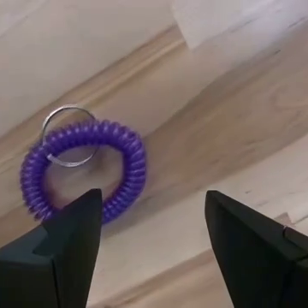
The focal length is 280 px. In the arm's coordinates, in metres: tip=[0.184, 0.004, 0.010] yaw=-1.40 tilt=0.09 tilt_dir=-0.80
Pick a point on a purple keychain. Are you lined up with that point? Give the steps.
Purple keychain: pixel (85, 169)
Where the gripper would land: (152, 185)
Error right in the image: about -0.031 m
Error up in the image: about 0.008 m
Image right, in the arm's axes = (cos(yaw), sin(yaw)) = (cos(-1.40), sin(-1.40)) = (0.170, -0.985)
Image up, in the arm's axes = (-sin(yaw), cos(yaw)) = (0.985, 0.170)
Move = error right * image right + error up * image up = -0.031 * (0.170, -0.985) + 0.008 * (0.985, 0.170) = (0.003, 0.032) m
Target = tip + move = (0.184, 0.004) + (0.003, 0.032) = (0.187, 0.036) m
Distance to move = sqrt(0.003^2 + 0.032^2) = 0.032 m
Lined up (within 0.02 m)? 0.032 >= 0.02, so no
